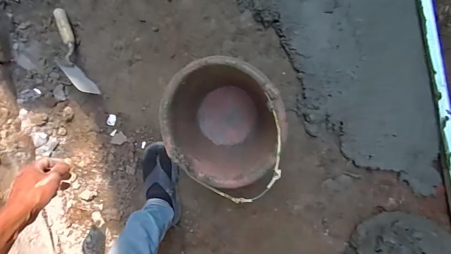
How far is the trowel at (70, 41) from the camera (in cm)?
83.4
